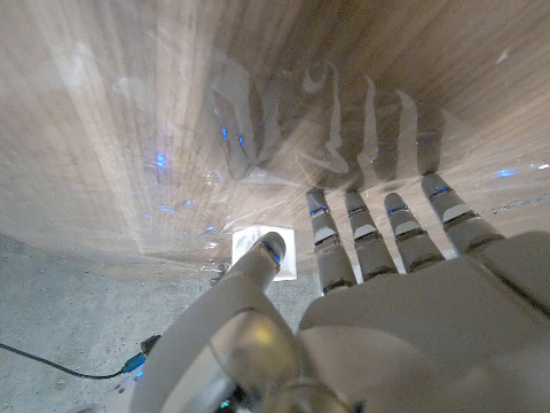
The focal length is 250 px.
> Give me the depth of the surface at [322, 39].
Approximately 67 mm
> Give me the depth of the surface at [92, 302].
Approximately 856 mm
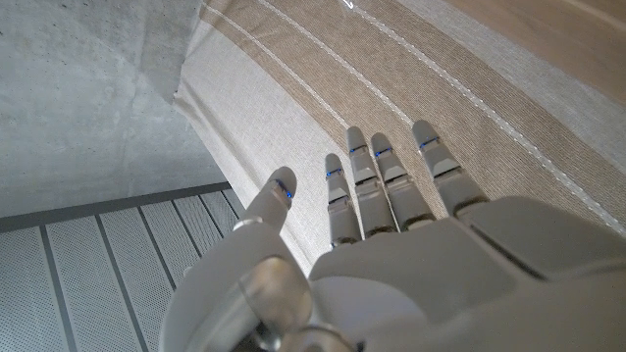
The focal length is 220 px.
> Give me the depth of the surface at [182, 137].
Approximately 1327 mm
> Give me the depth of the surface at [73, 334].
Approximately 872 mm
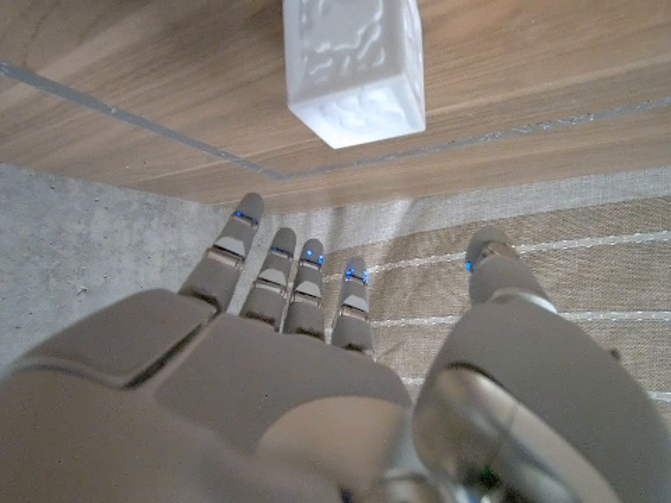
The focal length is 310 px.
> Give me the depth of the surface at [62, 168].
Approximately 369 mm
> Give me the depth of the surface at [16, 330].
Approximately 354 mm
